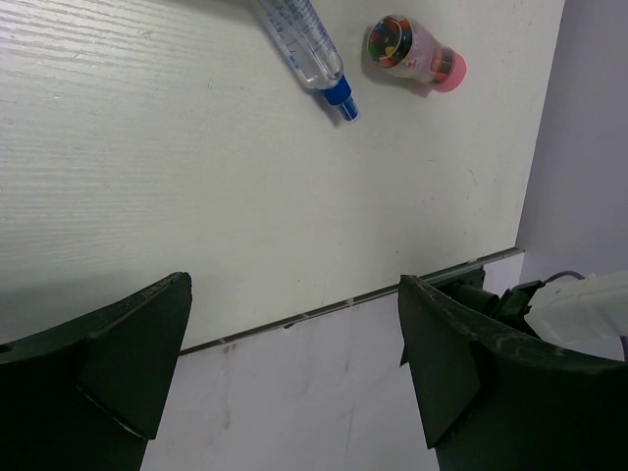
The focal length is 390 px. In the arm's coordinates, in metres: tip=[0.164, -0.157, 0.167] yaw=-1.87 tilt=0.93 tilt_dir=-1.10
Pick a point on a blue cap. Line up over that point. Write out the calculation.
Blue cap: pixel (337, 95)
Where the gripper would land: (139, 215)
Offset right in the picture ≈ 0.163 m
Offset up in the picture ≈ 0.082 m
Picture right, in the arm's axes = (cos(yaw), sin(yaw)) = (cos(-1.87), sin(-1.87)) = (-0.295, -0.956)
Picture up, in the arm's axes = (-sin(yaw), cos(yaw)) = (0.956, -0.295)
Move = offset right × picture right + offset up × picture up = 0.163 × (-0.295, -0.956) + 0.082 × (0.956, -0.295) = (0.030, -0.180) m
Target = tip + move = (0.164, -0.157) + (0.030, -0.180) = (0.194, -0.337) m
Distance to move = √(0.030² + (-0.180)²) = 0.182 m
Lined up to begin with (within 0.02 m)? 0.182 ≥ 0.02, so no
